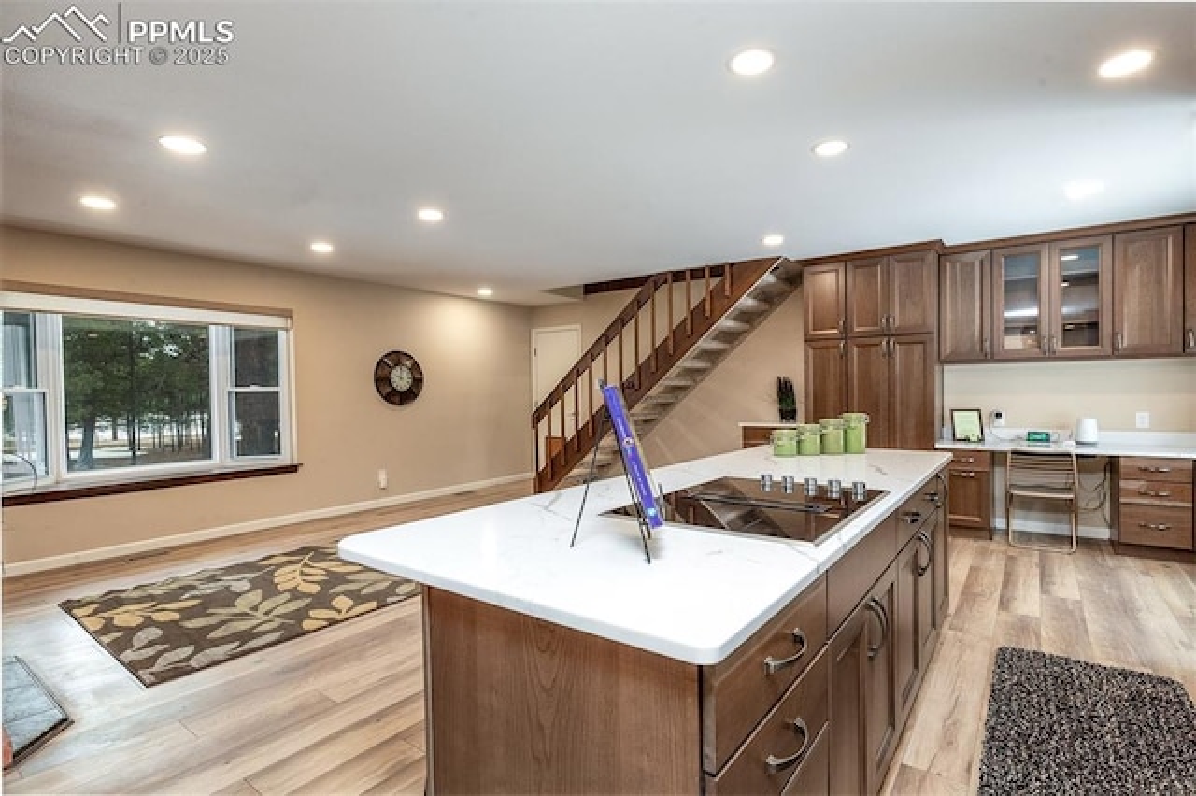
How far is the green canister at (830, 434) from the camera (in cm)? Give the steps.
Edge pixels: (831, 417), (833, 455)
Actual size ~ 18.9 cm
Size in the image = sqrt((833 - 831)**2 + (455 - 417)**2) = 38 px
Focal length ~ 600 px
Depth = focal length * actual size / size in the image = 600 * 18.9 / 38 = 298.4 cm
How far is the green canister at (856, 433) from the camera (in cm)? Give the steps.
Edge pixels: (854, 412), (856, 454)
Actual size ~ 21.4 cm
Size in the image = sqrt((856 - 854)**2 + (454 - 412)**2) = 42 px
Depth = focal length * actual size / size in the image = 600 * 21.4 / 42 = 305.7 cm
